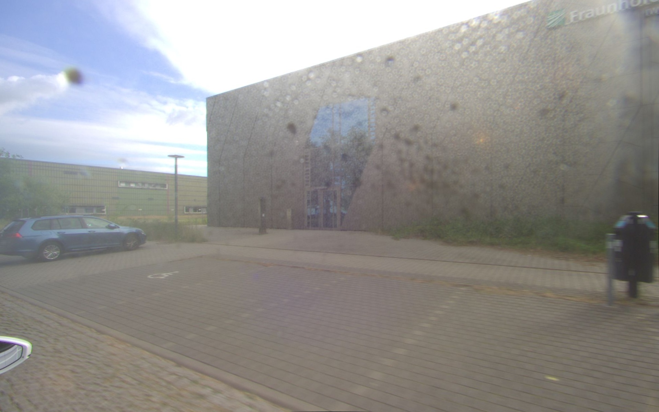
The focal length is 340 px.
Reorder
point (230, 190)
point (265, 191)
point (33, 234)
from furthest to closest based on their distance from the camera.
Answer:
1. point (230, 190)
2. point (265, 191)
3. point (33, 234)

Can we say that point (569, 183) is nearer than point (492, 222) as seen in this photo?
No

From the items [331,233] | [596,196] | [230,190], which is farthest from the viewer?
[230,190]

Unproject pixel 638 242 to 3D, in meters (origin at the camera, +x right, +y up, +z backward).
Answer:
(5.09, -0.47, -5.55)

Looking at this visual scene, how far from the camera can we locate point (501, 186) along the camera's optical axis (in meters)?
15.4

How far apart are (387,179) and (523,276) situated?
11.5 metres

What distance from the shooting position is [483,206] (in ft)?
51.6

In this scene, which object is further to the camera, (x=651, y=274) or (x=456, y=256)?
(x=456, y=256)

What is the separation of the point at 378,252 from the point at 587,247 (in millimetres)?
6085

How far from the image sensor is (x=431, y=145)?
55.9 ft

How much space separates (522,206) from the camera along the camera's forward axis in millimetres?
14871

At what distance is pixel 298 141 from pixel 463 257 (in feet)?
47.1

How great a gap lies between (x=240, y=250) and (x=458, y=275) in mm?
8033

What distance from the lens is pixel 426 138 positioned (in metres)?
17.2

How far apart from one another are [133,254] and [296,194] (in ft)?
37.3

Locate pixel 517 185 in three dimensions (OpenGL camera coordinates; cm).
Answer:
(835, 113, -1502)

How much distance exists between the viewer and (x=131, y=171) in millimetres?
73495

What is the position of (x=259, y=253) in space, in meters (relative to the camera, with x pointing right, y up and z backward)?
(-2.44, -1.37, -11.70)

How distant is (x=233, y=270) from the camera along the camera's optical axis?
8877mm

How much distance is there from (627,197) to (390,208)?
9.80 meters

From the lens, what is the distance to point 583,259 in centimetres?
924

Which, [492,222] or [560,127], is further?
[560,127]

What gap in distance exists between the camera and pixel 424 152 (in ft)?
56.7
